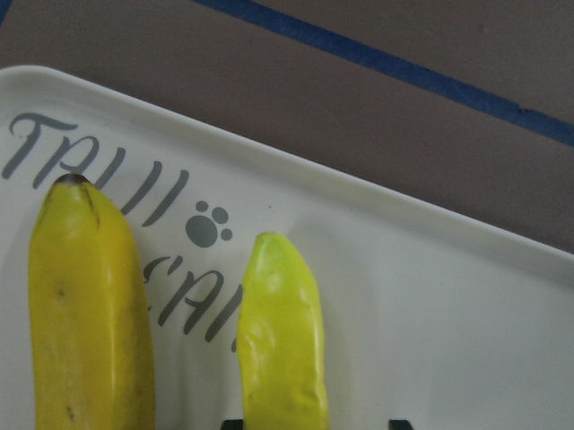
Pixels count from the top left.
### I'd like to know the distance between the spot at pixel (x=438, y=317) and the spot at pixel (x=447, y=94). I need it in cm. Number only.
9.8

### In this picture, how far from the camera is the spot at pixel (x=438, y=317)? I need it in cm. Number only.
17.6

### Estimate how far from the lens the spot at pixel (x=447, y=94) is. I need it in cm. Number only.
18.7

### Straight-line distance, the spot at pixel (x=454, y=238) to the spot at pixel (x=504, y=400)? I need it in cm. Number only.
7.1

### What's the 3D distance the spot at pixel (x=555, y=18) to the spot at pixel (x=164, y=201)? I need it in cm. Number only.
19.6

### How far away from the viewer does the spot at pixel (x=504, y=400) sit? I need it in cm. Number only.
17.4

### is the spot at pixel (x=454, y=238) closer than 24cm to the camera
Yes

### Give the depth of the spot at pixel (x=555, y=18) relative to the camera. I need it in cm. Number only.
19.2

